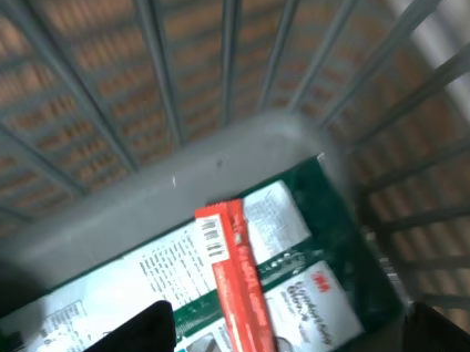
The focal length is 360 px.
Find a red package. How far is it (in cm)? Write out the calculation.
Position in the image: (225, 250)
Edges: (220, 304), (261, 295)
Span in the image = √((261 − 220)² + (304 − 295)²) = 42 px
Physical span ≈ 2.9 cm
Depth = focal length × physical span ÷ span in the image = 360 × 2.9 ÷ 42 = 24.9 cm
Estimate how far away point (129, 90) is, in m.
0.169
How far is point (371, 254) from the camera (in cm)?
28.2
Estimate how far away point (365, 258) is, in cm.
28.0
